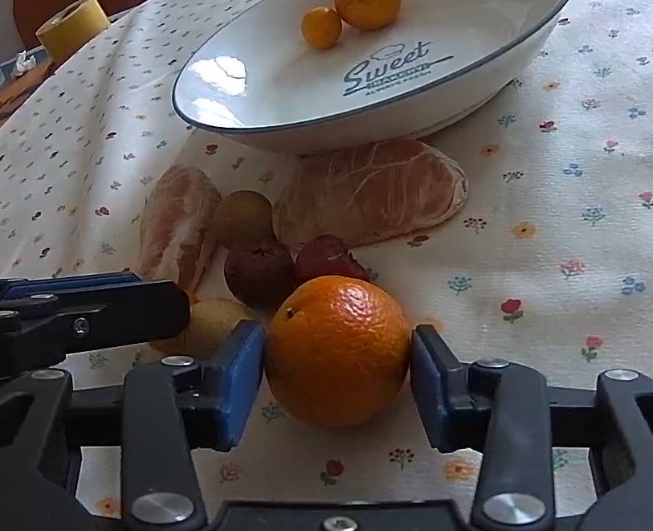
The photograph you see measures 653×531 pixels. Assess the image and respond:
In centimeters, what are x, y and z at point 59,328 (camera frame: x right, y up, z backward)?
(-6.5, -1.7, -13.7)

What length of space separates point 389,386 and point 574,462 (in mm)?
49

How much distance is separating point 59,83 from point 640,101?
1.645ft

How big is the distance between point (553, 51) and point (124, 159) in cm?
24.4

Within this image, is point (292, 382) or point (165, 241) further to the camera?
point (165, 241)

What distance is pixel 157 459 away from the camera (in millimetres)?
69

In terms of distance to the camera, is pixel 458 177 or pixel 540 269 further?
pixel 458 177

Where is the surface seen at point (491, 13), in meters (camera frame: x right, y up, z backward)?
(0.086, 0.129, -0.283)

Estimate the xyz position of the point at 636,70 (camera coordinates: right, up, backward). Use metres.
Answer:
(0.134, 0.081, -0.223)

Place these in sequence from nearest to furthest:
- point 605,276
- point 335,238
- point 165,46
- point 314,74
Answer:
point 605,276 < point 335,238 < point 314,74 < point 165,46

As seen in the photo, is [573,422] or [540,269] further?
[540,269]

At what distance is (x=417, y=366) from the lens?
12.5 centimetres

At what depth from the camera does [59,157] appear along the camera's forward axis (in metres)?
0.401

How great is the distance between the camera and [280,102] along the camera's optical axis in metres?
0.304

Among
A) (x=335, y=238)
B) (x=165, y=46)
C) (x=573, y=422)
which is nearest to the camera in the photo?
(x=573, y=422)

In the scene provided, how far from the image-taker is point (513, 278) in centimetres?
18.3

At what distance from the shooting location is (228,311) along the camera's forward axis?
19.8cm

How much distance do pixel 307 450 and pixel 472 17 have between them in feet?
0.769

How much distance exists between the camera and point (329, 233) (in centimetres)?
22.1

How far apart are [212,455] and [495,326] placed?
3.80 inches

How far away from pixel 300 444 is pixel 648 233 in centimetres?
12.6

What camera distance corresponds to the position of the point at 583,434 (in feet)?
0.296

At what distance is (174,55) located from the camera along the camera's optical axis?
1.476ft
